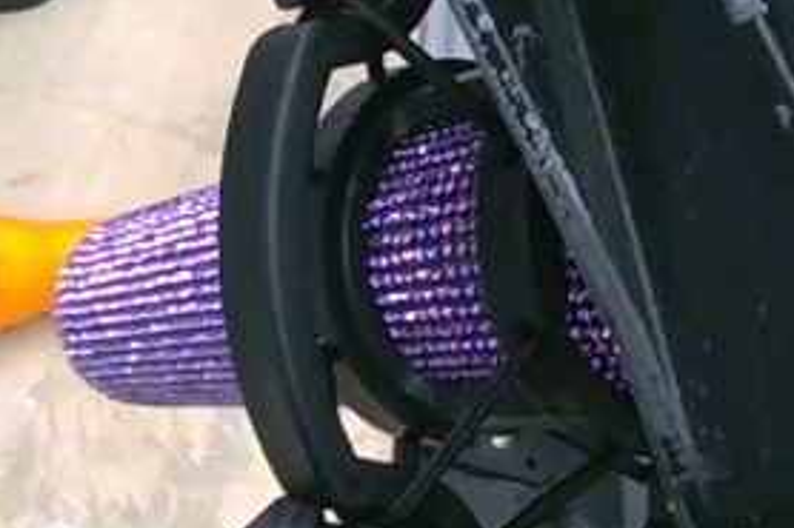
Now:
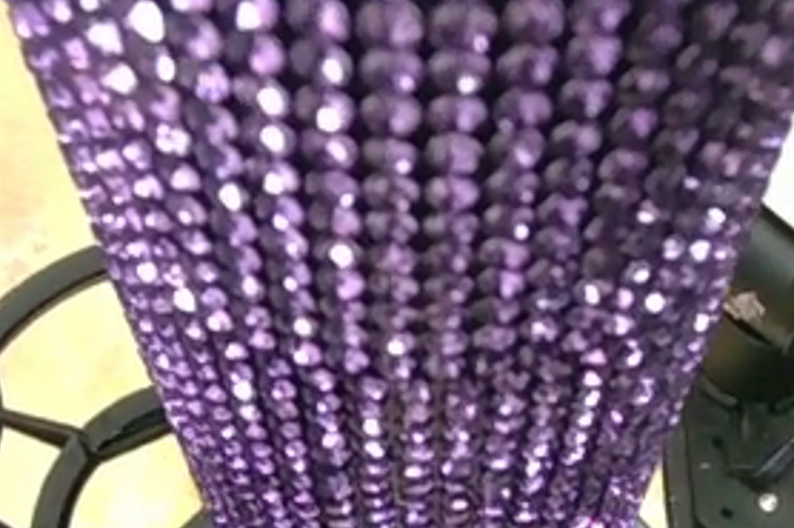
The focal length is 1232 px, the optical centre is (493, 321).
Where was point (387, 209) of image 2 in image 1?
moved
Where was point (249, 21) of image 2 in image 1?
moved
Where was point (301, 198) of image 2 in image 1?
moved
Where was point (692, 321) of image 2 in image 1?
moved
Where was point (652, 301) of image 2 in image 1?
moved
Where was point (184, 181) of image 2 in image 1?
moved
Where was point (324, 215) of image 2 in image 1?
moved
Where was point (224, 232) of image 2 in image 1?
moved
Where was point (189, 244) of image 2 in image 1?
moved
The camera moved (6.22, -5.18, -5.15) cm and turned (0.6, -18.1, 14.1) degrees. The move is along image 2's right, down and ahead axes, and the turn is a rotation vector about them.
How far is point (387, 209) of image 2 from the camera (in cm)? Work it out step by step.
In image 1: it moved, so can't triangulate
Depth ≈ 6.1 cm
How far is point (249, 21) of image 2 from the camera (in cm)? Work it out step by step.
In image 1: it moved, so can't triangulate
Depth ≈ 5.3 cm
